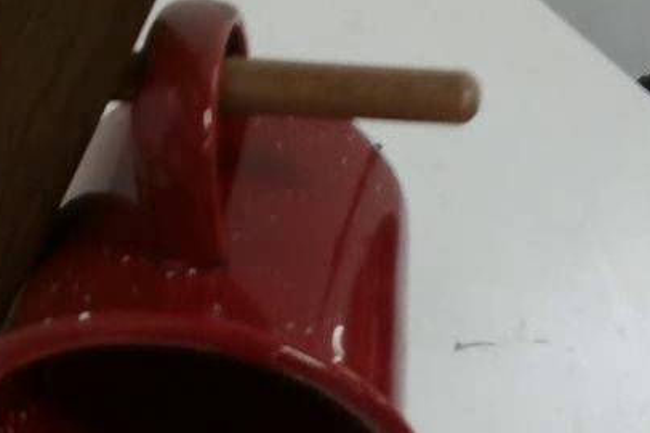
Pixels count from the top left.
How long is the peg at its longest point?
approx. 4.4 centimeters
